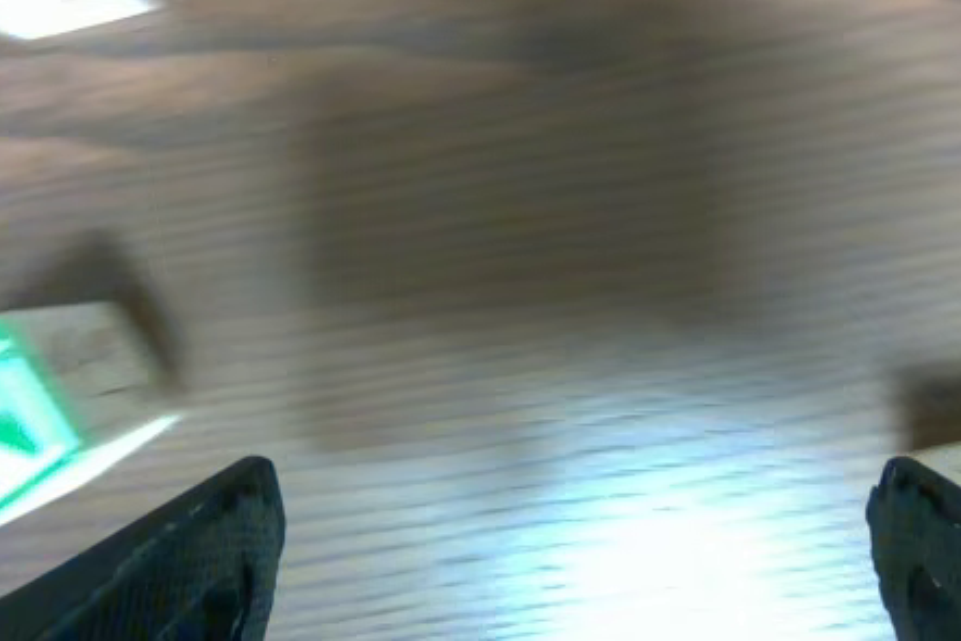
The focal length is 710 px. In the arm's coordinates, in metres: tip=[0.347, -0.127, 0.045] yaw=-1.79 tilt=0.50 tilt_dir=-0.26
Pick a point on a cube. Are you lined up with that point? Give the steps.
Cube: at (7, 420)
Spot straight below the gripper: (558, 422)
Offset right in the image ≈ -0.094 m
Offset up in the image ≈ 0.006 m
Image right, in the arm's axes = (cos(yaw), sin(yaw)) = (cos(-1.79), sin(-1.79)) = (-0.217, -0.976)
Image up, in the arm's axes = (-sin(yaw), cos(yaw)) = (0.976, -0.217)
Move = offset right × image right + offset up × image up = -0.094 × (-0.217, -0.976) + 0.006 × (0.976, -0.217) = (0.026, 0.090) m
Goal = tip + move = (0.347, -0.127) + (0.026, 0.090) = (0.373, -0.037) m
Length of the move = √(0.026² + 0.090²) = 0.094 m
Lined up (within 0.02 m)? 0.094 ≥ 0.02, so no
